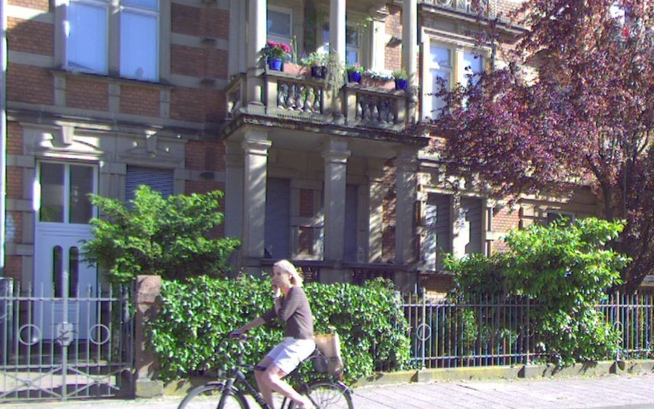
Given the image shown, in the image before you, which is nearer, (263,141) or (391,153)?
(263,141)

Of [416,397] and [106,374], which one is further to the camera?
[106,374]

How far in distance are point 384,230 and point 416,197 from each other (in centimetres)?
128

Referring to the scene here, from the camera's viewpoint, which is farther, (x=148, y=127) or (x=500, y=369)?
(x=148, y=127)

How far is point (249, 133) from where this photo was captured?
47.7ft

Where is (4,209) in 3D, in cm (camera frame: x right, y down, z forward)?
(-623, 15, 1471)

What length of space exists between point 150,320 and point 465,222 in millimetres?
11228

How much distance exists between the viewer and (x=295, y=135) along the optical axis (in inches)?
609

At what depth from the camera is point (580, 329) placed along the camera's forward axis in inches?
482

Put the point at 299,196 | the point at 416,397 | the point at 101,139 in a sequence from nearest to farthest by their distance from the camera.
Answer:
the point at 416,397 < the point at 101,139 < the point at 299,196

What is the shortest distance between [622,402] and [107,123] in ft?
37.3

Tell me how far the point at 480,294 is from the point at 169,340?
5.57 meters

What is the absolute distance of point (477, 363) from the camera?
11727 mm

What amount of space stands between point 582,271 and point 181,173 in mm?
8765

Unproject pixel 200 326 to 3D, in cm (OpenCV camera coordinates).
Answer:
(-169, 159, 969)

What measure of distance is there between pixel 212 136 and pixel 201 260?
15.1 ft

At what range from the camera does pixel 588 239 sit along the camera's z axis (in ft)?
39.3

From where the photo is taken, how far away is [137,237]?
12.0 metres

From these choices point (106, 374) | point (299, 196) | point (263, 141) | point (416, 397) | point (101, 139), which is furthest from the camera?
point (299, 196)

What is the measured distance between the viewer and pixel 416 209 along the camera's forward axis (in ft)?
59.5

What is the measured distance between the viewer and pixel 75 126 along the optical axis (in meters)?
15.3

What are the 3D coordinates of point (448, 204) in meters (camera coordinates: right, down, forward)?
(3.20, -0.02, 18.54)

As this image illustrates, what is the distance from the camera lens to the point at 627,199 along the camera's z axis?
1429 centimetres
